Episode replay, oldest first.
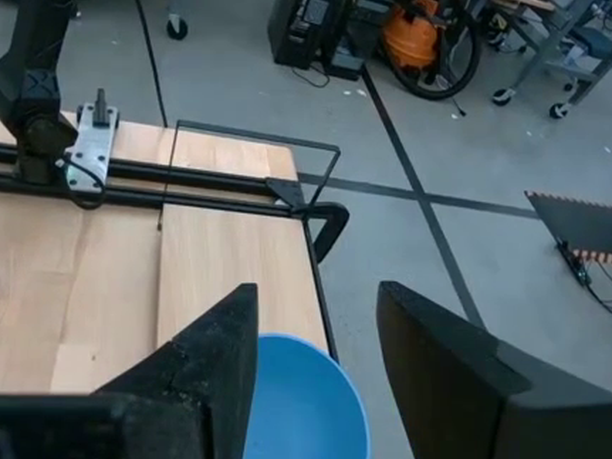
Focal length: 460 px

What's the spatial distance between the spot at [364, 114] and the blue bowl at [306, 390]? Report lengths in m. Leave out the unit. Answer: 2.49
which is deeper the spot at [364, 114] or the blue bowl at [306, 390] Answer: spot at [364, 114]
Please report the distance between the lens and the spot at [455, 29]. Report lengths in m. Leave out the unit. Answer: 3.05
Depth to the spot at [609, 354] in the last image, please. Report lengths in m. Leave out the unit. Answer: 2.07
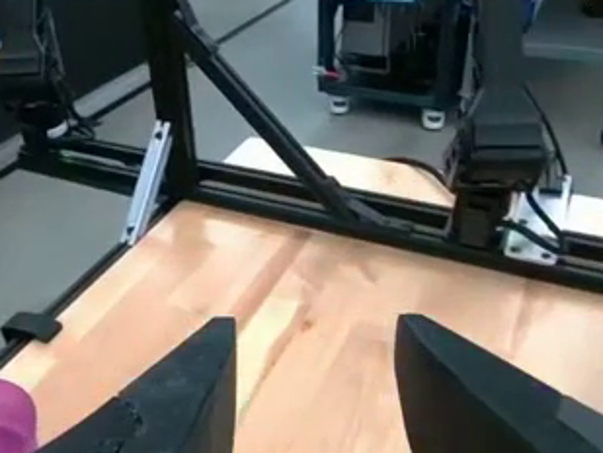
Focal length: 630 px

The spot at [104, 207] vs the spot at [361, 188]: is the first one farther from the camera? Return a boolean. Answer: true
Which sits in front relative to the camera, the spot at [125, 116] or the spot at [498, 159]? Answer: spot at [498, 159]
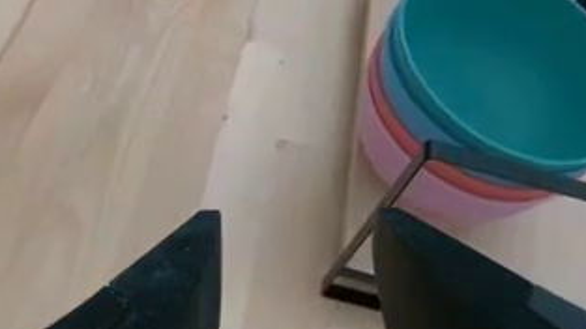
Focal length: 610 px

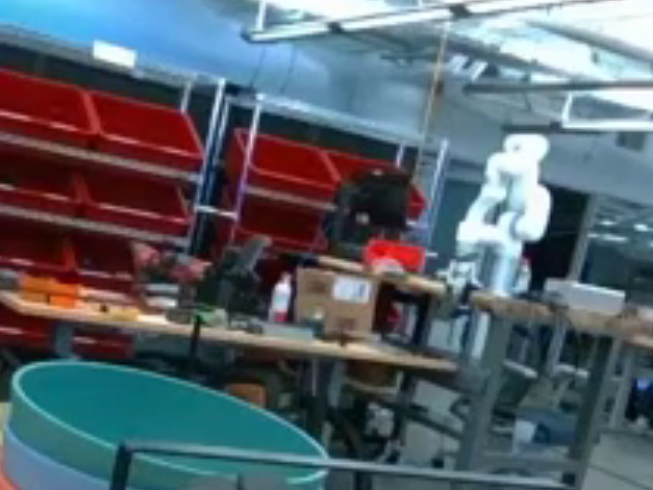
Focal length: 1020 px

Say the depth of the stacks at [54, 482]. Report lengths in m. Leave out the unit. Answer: 0.40
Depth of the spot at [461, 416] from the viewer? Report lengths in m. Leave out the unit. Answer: 4.14
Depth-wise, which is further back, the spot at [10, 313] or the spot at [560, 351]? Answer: spot at [560, 351]
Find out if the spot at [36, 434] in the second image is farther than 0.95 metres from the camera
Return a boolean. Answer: false
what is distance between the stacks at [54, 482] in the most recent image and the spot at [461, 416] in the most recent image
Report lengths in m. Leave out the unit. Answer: 3.85
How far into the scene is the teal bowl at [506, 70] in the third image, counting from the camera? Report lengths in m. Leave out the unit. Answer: 0.43
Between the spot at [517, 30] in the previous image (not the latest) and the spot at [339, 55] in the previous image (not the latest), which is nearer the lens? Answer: spot at [517, 30] in the previous image (not the latest)
